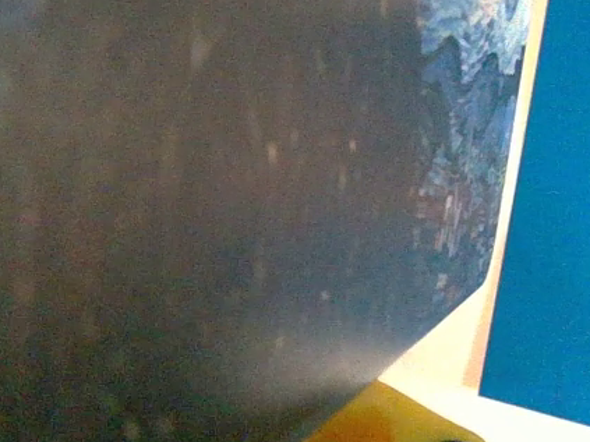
Range to point 448,434?
Point 448,434 sits about 0.071 meters away.

How far is point 572,402 from where the picture was taken?
It's roughly 0.566 meters from the lens.

Where along the depth axis is point 558,179, counting from the camera?
0.548 meters or so.

Camera-to-point 525,110 range?
I'd say 0.549 meters.

From the camera's point of view, is point 525,319 more than 0.8 meters away?
no

Does point 544,265 fall at a range of less than 0.4 meters from the camera?
no

please estimate depth for point 555,226
Roughly 0.553 meters.

